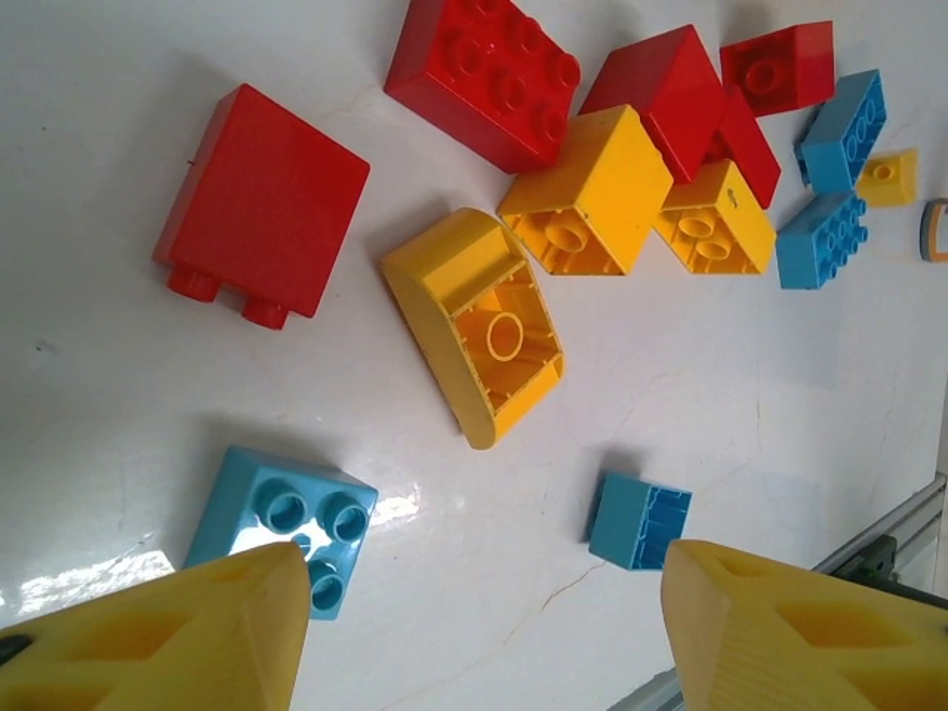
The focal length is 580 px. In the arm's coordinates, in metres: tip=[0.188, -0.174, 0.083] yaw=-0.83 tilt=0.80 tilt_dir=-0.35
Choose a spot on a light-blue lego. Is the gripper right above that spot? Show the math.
Light-blue lego: pixel (268, 499)
Spot straight below the gripper: (333, 493)
Offset right in the image ≈ -0.015 m
Offset up in the image ≈ 0.003 m
Image right, in the arm's axes = (cos(yaw), sin(yaw)) = (cos(-0.83), sin(-0.83)) = (0.675, -0.738)
Image up, in the arm's axes = (-sin(yaw), cos(yaw)) = (0.738, 0.675)
Move = offset right · image right + offset up · image up = -0.015 · (0.675, -0.738) + 0.003 · (0.738, 0.675) = (-0.008, 0.013) m
Goal = tip + move = (0.188, -0.174) + (-0.008, 0.013) = (0.180, -0.161) m
Distance to move = √((-0.008)² + 0.013²) = 0.015 m
Lined up (within 0.02 m)? 0.015 < 0.02, so yes
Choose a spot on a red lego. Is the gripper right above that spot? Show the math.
Red lego: pixel (264, 206)
Spot straight below the gripper: (333, 493)
Offset right in the image ≈ -0.011 m
Offset up in the image ≈ 0.063 m
Image right, in the arm's axes = (cos(yaw), sin(yaw)) = (cos(-0.83), sin(-0.83)) = (0.675, -0.738)
Image up, in the arm's axes = (-sin(yaw), cos(yaw)) = (0.738, 0.675)
Move = offset right · image right + offset up · image up = -0.011 · (0.675, -0.738) + 0.063 · (0.738, 0.675) = (0.039, 0.051) m
Goal = tip + move = (0.188, -0.174) + (0.039, 0.051) = (0.227, -0.123) m
Distance to move = √(0.039² + 0.051²) = 0.064 m
Lined up (within 0.02 m)? 0.064 ≥ 0.02, so no
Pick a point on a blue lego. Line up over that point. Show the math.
Blue lego: pixel (837, 144)
Spot straight below the gripper: (333, 493)
Offset right in the image ≈ 0.275 m
Offset up in the image ≈ 0.114 m
Image right, in the arm's axes = (cos(yaw), sin(yaw)) = (cos(-0.83), sin(-0.83)) = (0.675, -0.738)
Image up, in the arm's axes = (-sin(yaw), cos(yaw)) = (0.738, 0.675)
Move = offset right · image right + offset up · image up = 0.275 · (0.675, -0.738) + 0.114 · (0.738, 0.675) = (0.270, -0.126) m
Goal = tip + move = (0.188, -0.174) + (0.270, -0.126) = (0.458, -0.300) m
Distance to move = √(0.270² + (-0.126)²) = 0.298 m
Already lined up (within 0.02 m)? 0.298 ≥ 0.02, so no
